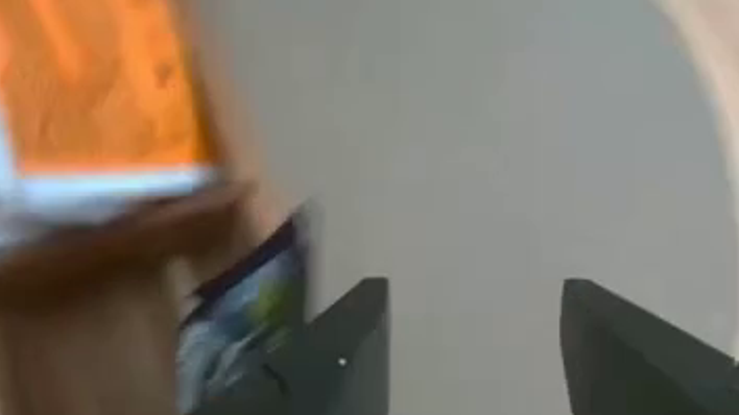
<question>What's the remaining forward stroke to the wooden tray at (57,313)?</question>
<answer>~6.6 centimetres.</answer>
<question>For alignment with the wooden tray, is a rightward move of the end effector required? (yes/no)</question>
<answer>No.</answer>
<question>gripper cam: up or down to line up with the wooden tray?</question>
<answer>Down.</answer>
